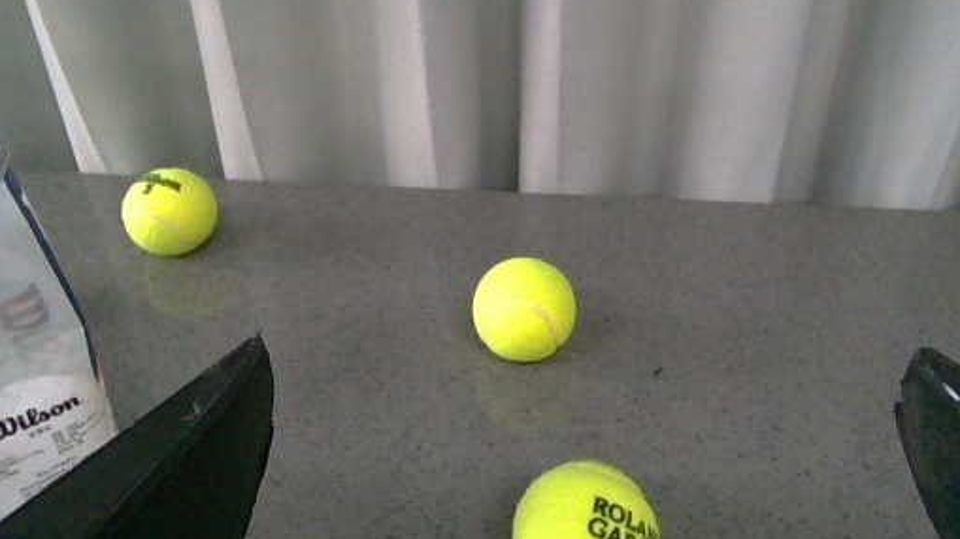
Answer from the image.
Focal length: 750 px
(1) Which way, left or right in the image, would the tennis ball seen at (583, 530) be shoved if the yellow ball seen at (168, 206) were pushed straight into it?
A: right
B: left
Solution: A
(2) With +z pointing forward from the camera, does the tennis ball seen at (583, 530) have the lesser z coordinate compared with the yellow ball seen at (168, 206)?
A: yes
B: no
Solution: A
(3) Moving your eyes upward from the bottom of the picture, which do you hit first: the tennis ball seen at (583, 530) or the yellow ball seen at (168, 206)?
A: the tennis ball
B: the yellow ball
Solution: A
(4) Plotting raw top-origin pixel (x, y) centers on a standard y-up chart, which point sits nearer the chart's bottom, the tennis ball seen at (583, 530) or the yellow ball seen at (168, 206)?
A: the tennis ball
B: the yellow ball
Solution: B
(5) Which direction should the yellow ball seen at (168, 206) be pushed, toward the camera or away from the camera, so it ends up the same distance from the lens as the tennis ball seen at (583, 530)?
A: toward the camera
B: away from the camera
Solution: A
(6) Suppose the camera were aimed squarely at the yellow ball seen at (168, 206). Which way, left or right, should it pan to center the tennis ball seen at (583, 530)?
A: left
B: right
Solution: B
